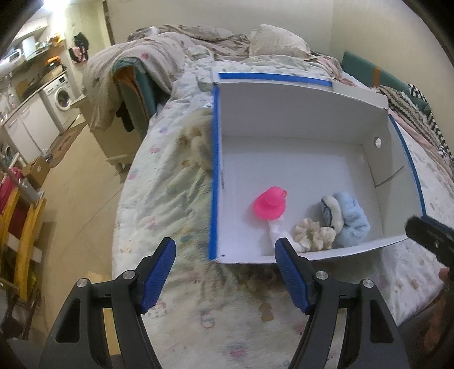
Q1. Before the grasp: does the pink rubber duck fit within a 0.09 m grip aperture? Answer in JSON.
A1. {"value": true}

Q2. What's the z-distance of the pale patterned cover from the camera in m? Answer in JSON.
A2. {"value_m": 0.192}

